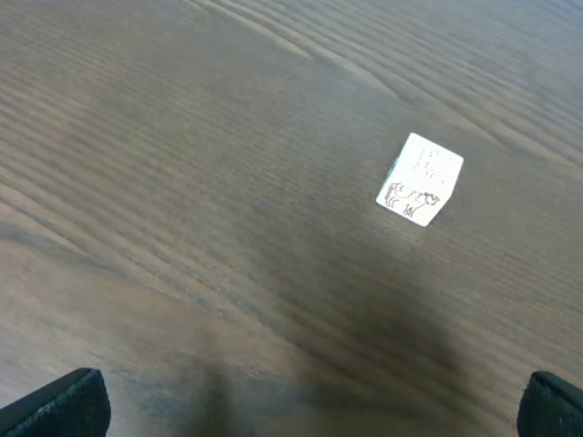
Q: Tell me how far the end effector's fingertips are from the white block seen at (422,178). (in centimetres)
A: 14.8
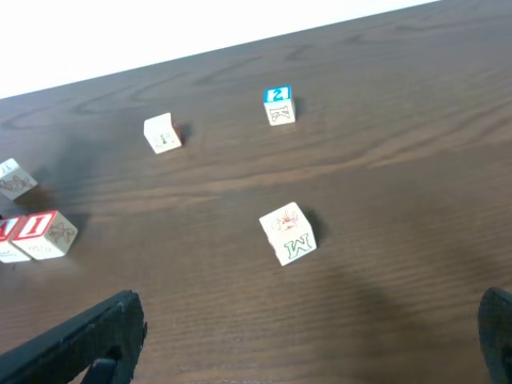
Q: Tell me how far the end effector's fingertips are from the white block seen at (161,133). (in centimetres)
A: 33.6
